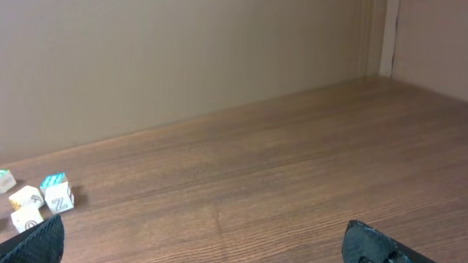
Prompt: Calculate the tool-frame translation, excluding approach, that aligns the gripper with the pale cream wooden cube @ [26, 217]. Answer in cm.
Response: left by 23.5cm / down by 19.5cm

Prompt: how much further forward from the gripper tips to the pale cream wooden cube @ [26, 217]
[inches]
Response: 8.7in

